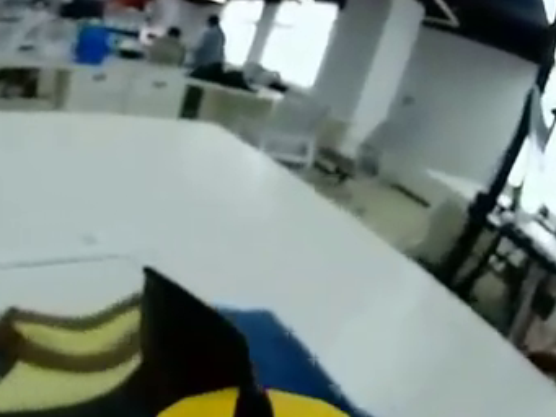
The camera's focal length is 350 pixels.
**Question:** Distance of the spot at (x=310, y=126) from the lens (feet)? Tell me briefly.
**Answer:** Looks like 8.2 ft.

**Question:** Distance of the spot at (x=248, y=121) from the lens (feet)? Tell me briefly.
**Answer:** Looks like 8.0 ft.

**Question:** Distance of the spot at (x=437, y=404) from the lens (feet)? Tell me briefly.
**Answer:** Looks like 0.9 ft.

